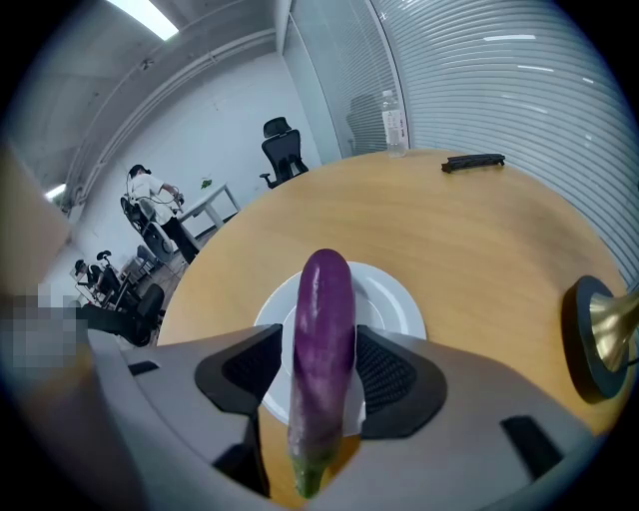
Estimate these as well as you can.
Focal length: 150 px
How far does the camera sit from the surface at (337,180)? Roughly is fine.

17 in.

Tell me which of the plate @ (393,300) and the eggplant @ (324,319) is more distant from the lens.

The plate.

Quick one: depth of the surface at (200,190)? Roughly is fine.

95 in.

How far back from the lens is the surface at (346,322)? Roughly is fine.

4 in.

